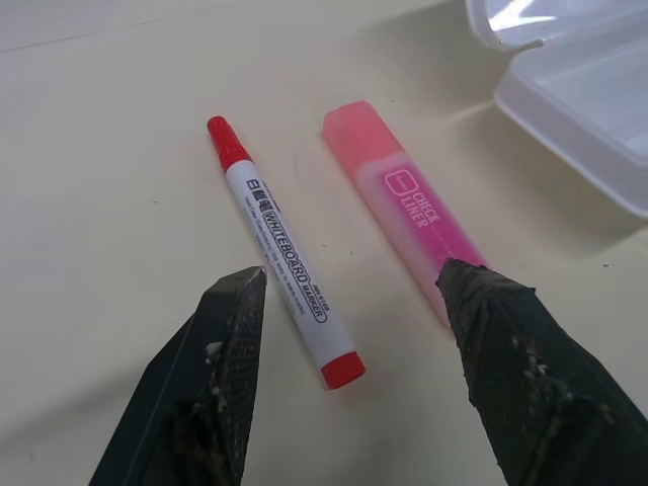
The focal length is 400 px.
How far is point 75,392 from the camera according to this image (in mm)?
122

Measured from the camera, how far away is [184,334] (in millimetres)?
73

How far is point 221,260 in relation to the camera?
14.9 centimetres

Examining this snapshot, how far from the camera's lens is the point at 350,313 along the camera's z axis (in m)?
0.141

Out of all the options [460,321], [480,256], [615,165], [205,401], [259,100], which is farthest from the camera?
[259,100]

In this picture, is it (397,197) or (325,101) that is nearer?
(397,197)

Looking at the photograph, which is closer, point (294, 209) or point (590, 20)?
point (294, 209)

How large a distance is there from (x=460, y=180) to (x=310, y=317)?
9.5cm

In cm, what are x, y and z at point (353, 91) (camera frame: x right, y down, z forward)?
(1.5, -7.7, 19.9)

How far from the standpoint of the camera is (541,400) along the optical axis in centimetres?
6.3

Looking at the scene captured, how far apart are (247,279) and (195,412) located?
3.8cm

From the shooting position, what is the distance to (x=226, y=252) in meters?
0.151

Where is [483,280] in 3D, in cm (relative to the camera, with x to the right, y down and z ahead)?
(3.4, 0.8, 8.5)

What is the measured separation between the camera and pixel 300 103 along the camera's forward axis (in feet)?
0.630

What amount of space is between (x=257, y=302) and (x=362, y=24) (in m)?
0.192

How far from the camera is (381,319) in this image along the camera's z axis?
0.140 metres
